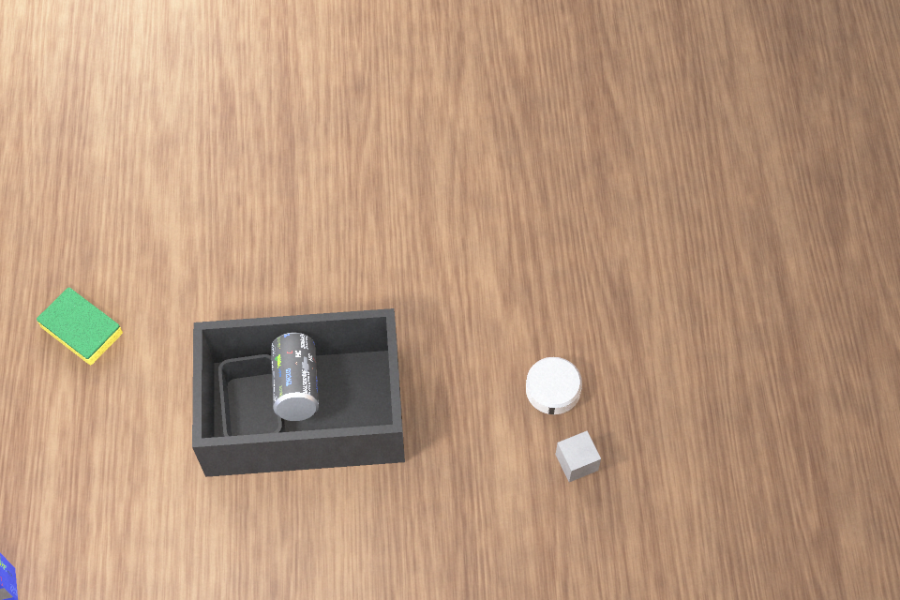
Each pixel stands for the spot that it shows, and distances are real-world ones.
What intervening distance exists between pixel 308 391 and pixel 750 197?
0.823 metres

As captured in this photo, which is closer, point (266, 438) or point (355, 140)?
point (266, 438)

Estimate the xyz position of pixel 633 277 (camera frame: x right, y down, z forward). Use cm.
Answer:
(29.6, -3.6, 224.7)

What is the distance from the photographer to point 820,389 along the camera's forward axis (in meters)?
2.155

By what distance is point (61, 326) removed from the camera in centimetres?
217.9

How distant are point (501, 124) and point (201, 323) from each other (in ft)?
2.126

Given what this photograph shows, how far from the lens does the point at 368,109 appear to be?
7.883ft

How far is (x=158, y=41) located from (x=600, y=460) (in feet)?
3.596

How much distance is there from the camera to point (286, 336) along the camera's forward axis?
6.816ft

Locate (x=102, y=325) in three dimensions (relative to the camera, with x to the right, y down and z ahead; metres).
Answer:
(-0.543, 0.040, 2.180)

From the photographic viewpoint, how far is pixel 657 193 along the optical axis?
2.321m

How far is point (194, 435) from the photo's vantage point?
199.4 cm

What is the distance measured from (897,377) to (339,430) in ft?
2.861

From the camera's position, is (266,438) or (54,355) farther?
(54,355)

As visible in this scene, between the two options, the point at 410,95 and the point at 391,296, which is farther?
the point at 410,95

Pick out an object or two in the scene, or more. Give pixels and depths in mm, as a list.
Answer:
- block (577, 457): 2053 mm
- can (553, 385): 2121 mm

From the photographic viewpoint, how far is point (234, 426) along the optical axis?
2124mm

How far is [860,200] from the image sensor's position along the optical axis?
2314mm
